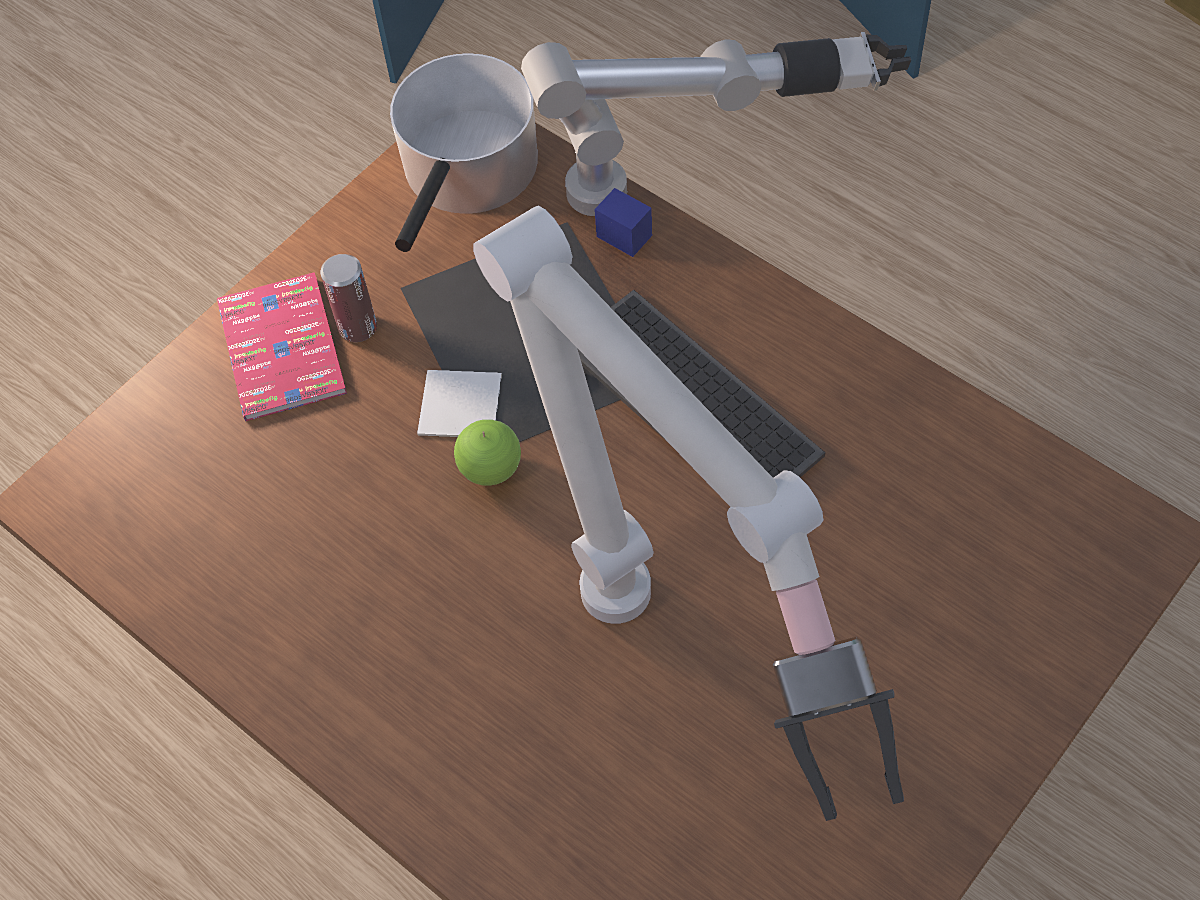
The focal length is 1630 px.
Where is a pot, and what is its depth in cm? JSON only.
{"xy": [463, 126], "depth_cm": 239.5}
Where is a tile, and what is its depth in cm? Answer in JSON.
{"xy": [457, 401], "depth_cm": 214.7}
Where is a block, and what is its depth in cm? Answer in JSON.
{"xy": [623, 222], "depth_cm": 221.8}
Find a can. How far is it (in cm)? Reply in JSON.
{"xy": [349, 297], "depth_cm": 211.9}
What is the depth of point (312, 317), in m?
2.218
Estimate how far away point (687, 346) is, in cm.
216.2
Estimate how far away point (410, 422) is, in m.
2.140
